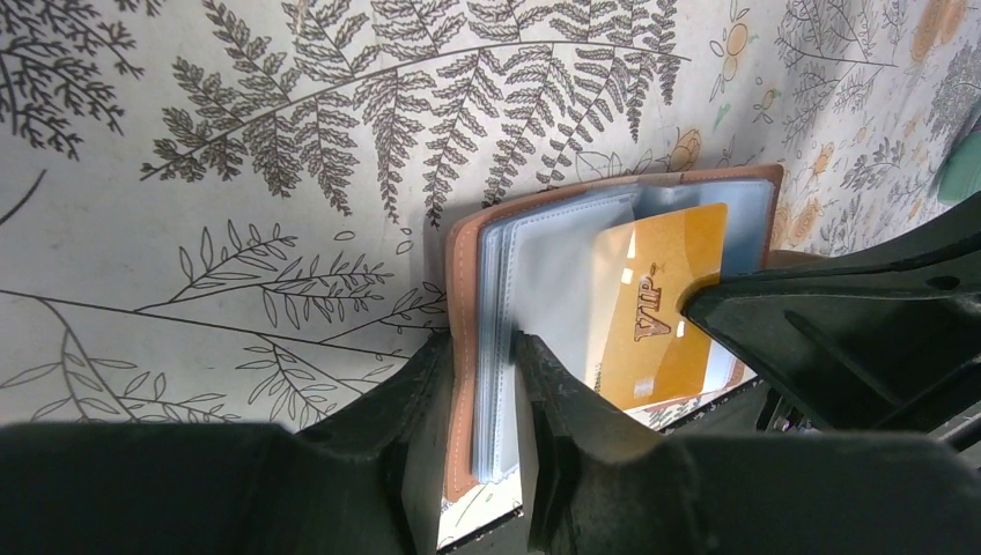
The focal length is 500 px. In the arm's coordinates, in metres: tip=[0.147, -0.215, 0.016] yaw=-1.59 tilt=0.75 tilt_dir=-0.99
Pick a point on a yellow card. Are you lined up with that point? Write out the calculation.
Yellow card: pixel (662, 251)
Spot straight below the gripper: (485, 345)
Gap right in the picture ≈ 0.070 m
Gap up in the picture ≈ 0.015 m
Picture right, in the arm's axes = (cos(yaw), sin(yaw)) = (cos(-1.59), sin(-1.59)) = (-0.019, -1.000)
Picture up, in the arm's axes = (-sin(yaw), cos(yaw)) = (1.000, -0.019)
Move = gap right × picture right + gap up × picture up = 0.070 × (-0.019, -1.000) + 0.015 × (1.000, -0.019) = (0.014, -0.070) m
New position = tip + move = (0.147, -0.215) + (0.014, -0.070) = (0.161, -0.285) m
Length of the move = √(0.014² + (-0.070)²) = 0.071 m
Lined up (within 0.02 m)? 0.071 ≥ 0.02, so no
